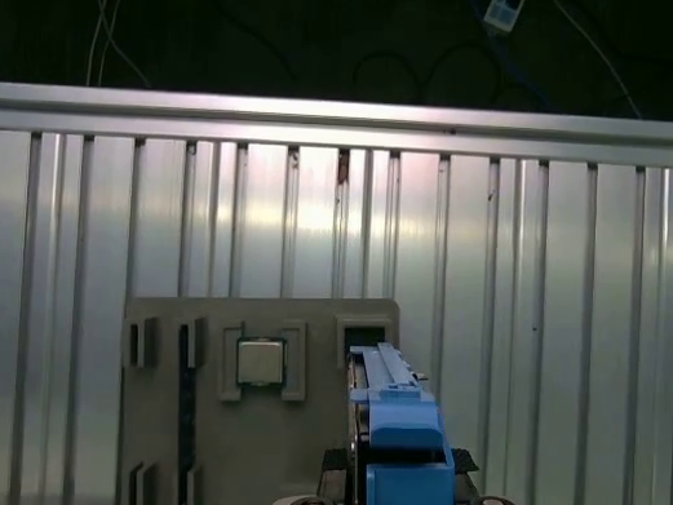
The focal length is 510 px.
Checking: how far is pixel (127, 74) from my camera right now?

Approx. 127.0 cm

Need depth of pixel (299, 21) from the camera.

Approx. 126.7 cm

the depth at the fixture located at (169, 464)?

Approx. 38.5 cm

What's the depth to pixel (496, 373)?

Approx. 39.6 cm

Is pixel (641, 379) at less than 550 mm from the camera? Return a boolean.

True

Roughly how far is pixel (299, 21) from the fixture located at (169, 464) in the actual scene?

Approx. 113.9 cm

